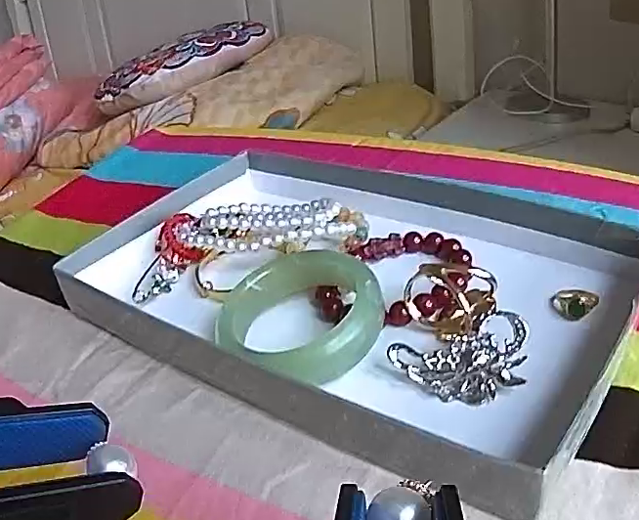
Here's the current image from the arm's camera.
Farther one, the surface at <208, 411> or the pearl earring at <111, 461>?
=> the surface at <208, 411>
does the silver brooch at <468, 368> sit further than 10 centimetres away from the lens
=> yep
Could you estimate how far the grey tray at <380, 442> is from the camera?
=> 20.6 centimetres
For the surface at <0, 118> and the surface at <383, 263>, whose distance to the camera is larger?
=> the surface at <0, 118>
